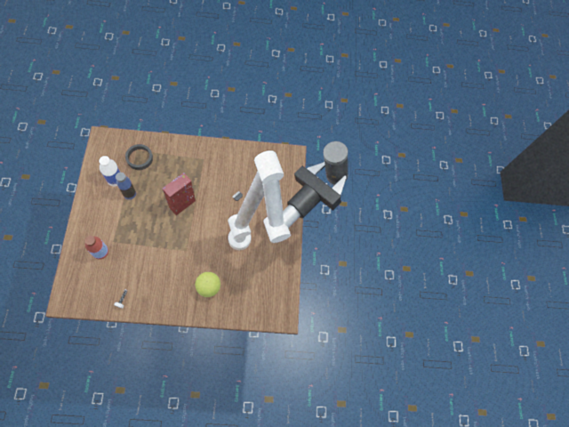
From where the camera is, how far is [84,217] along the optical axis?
1637 millimetres

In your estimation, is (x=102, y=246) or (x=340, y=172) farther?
(x=102, y=246)

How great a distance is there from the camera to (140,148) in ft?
5.711

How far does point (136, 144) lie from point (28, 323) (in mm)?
1220

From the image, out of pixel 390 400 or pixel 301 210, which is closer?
pixel 301 210

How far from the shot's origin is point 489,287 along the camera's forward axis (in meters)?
2.598

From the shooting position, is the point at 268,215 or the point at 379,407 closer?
the point at 268,215

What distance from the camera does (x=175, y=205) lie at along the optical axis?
1.593m

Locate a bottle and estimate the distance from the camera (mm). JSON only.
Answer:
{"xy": [335, 162], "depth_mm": 1267}

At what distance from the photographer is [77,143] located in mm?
2713

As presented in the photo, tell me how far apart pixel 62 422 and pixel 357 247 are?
65.82 inches

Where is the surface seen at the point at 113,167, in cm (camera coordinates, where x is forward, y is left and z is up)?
(159.9, 57.4, 15.4)

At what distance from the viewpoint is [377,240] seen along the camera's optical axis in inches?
104.16

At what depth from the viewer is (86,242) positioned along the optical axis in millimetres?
1480

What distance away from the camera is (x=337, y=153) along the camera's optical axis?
1.277 m

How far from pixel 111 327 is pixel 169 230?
0.985 metres

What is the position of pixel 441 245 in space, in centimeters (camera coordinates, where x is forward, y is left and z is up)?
(266.8, -87.9, -17.7)

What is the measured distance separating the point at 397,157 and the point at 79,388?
2.104 metres
